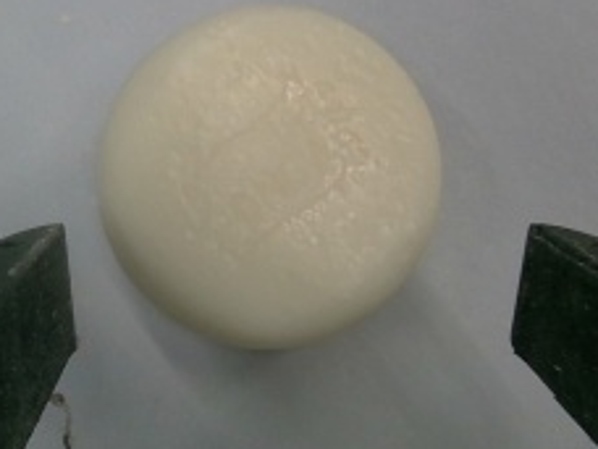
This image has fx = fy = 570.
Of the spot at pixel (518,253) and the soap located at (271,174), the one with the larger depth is the spot at pixel (518,253).
